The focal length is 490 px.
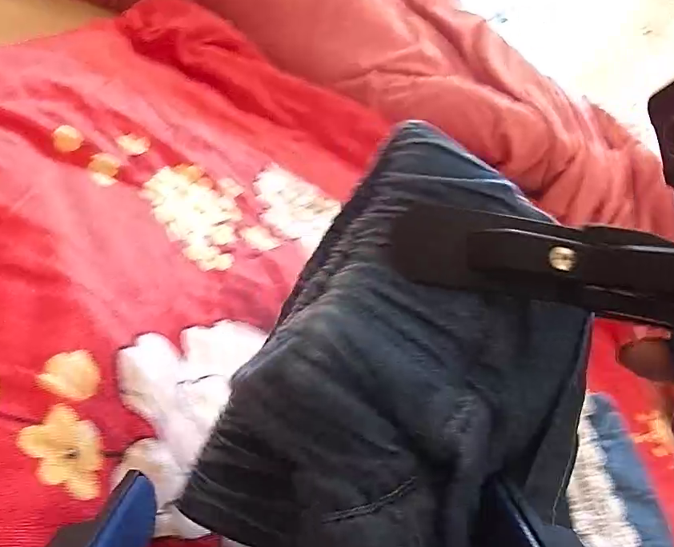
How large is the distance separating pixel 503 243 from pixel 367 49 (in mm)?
572

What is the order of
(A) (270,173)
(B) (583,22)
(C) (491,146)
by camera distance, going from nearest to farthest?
(A) (270,173), (C) (491,146), (B) (583,22)

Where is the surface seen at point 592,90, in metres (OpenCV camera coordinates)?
(1.762, -1.334, 2.949)

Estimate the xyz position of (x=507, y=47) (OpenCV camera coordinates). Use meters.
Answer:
(0.290, -0.396, 0.749)

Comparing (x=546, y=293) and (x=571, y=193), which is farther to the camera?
(x=571, y=193)

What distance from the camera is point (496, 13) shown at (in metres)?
3.194

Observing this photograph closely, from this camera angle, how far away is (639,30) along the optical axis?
8.797ft

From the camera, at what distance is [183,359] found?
0.166m

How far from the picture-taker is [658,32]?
2630mm

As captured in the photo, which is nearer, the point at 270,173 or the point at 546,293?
the point at 546,293

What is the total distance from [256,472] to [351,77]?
0.575 meters

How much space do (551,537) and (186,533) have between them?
0.088 meters

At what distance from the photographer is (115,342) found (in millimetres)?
142

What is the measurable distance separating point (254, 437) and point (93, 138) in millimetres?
229

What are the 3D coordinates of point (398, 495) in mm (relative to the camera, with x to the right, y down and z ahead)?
(13, 46, 95)

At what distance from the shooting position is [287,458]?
0.326ft

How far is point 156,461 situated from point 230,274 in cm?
12.8

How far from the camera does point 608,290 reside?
0.096m

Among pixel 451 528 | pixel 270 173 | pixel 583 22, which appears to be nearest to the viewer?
pixel 451 528

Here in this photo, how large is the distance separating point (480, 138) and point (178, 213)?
50.3cm

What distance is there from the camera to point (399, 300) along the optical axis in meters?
0.108

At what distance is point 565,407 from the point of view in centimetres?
10.9

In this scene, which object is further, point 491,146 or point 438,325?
point 491,146
